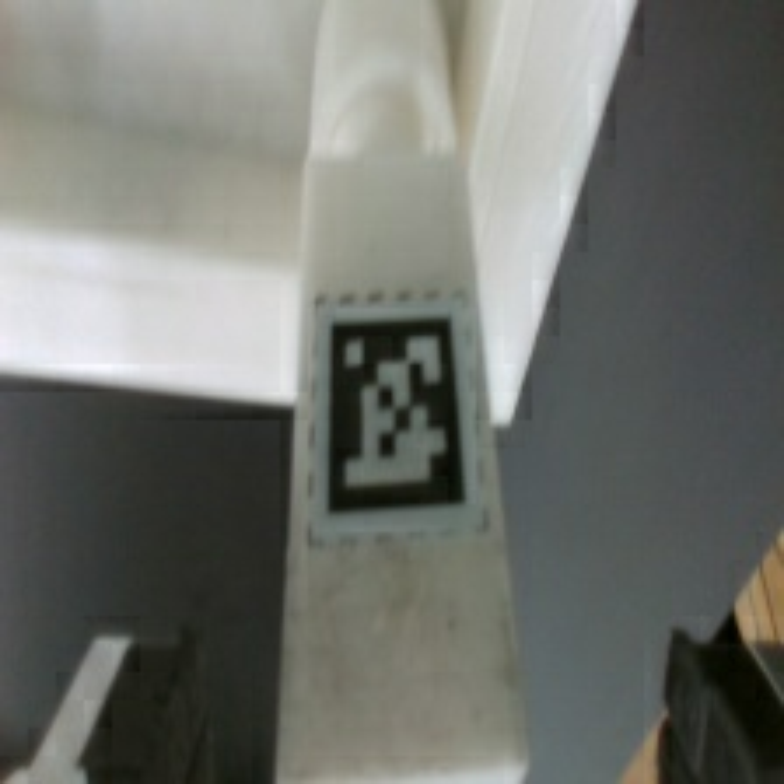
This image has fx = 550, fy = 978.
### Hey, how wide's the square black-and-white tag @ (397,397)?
Maybe 2.5 centimetres.

